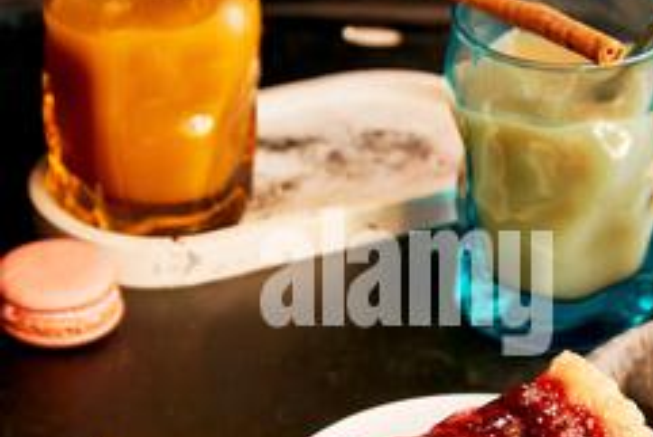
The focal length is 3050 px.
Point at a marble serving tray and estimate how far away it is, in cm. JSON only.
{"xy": [307, 180], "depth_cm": 116.8}
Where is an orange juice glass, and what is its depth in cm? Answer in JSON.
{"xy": [150, 66], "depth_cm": 108.2}
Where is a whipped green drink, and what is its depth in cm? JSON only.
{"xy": [567, 145], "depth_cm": 104.1}
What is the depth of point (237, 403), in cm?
105.1
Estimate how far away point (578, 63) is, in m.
1.034
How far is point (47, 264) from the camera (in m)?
1.080
